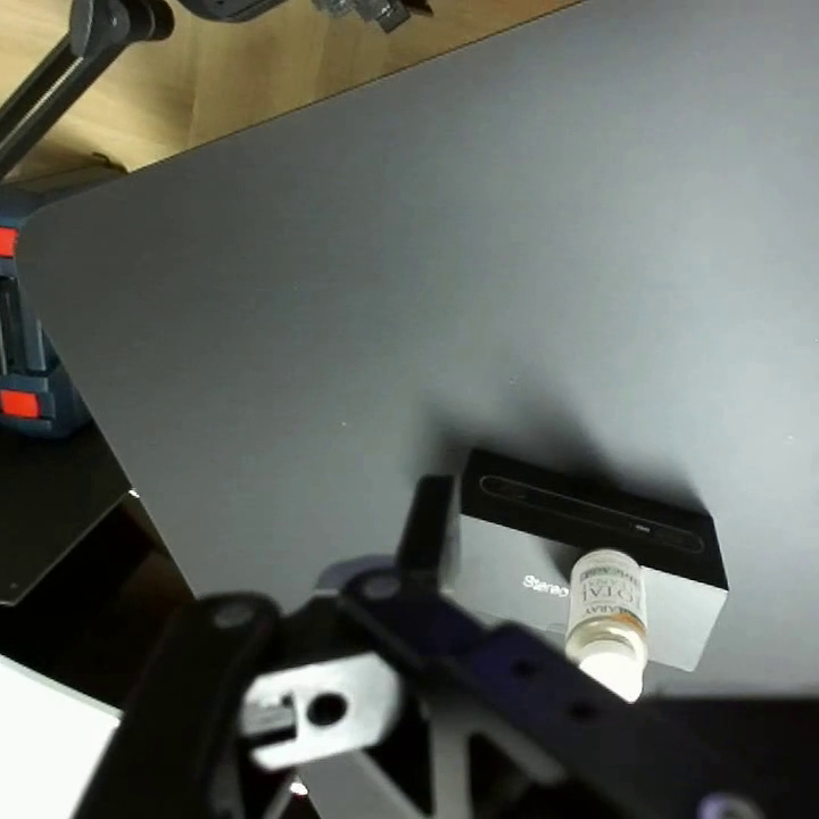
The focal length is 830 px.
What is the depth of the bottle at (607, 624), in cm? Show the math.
Physical size ≈ 4.9 cm
Endpoints: (567, 621), (649, 628)
Size in the image = √((649 − 567)² + (628 − 621)²) = 82 px
Depth = focal length × physical size ÷ size in the image = 830 × 4.9 ÷ 82 = 49.6 cm
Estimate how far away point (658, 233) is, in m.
0.58
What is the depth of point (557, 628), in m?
0.60
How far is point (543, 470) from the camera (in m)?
0.66
